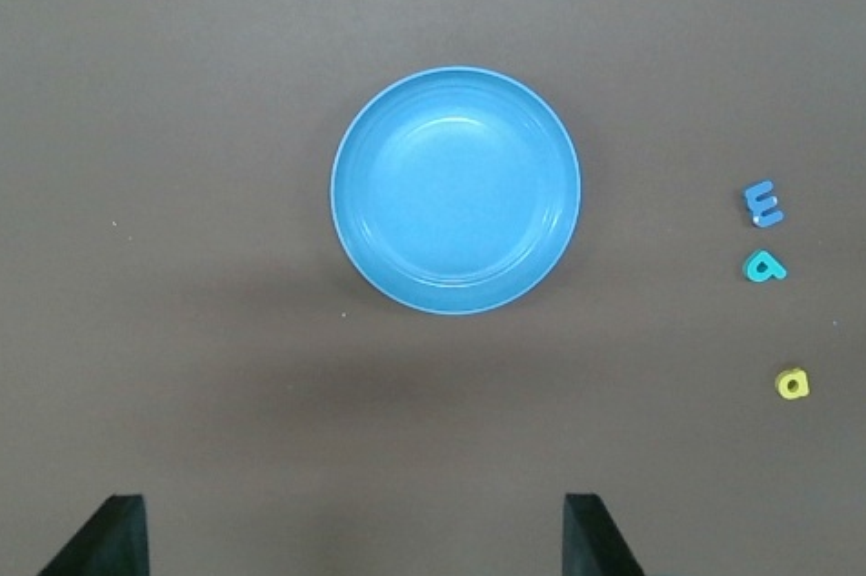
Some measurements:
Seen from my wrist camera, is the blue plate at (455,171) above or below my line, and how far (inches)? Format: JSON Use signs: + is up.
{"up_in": 3.3}

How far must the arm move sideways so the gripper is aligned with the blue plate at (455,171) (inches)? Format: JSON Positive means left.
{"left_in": -2.1}

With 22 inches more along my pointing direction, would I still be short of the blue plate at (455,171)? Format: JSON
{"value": false}

